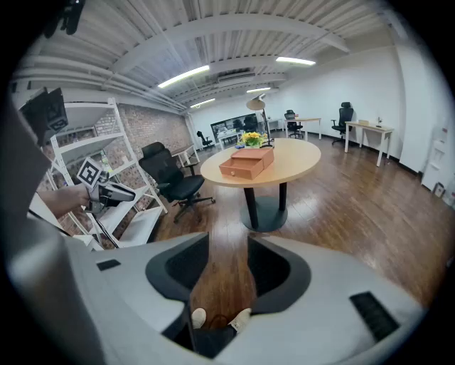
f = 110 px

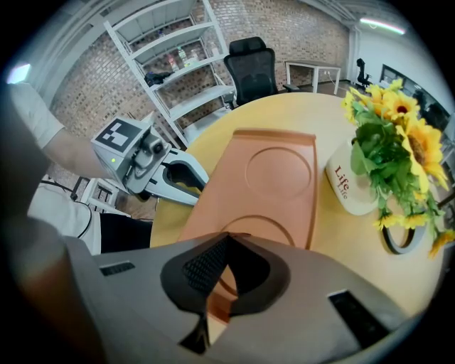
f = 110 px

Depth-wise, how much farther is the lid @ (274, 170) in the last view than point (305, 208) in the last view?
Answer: 0.03 m
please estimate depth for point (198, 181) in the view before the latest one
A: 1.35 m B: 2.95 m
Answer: A
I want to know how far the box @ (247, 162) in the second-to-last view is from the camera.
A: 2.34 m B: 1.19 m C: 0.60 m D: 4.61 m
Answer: C
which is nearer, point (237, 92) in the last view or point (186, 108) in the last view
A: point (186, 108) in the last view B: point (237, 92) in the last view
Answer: B
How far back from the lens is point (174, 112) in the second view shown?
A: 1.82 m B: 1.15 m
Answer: B
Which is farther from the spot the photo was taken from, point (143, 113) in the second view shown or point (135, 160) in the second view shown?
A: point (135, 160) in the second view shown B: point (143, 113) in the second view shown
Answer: B
